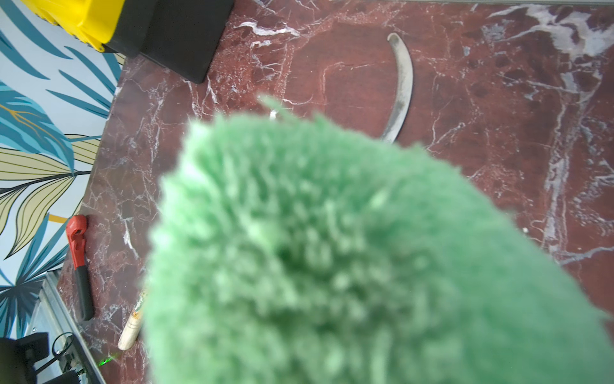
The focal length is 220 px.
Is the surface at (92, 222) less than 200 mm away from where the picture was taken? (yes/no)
No

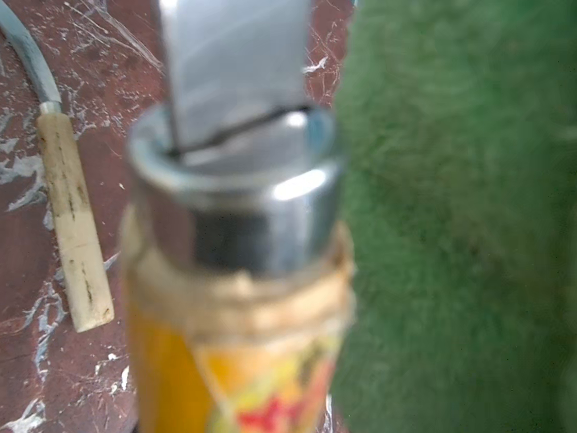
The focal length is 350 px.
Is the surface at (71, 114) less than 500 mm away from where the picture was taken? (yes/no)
Yes

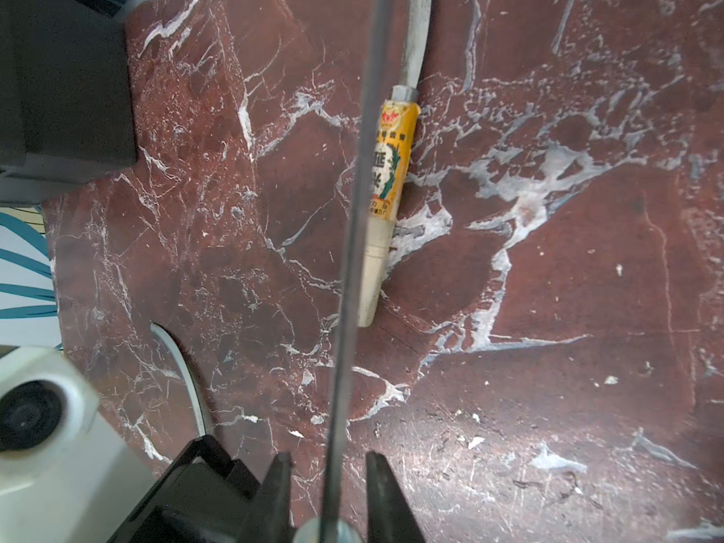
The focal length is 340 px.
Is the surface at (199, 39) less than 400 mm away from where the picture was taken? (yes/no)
Yes

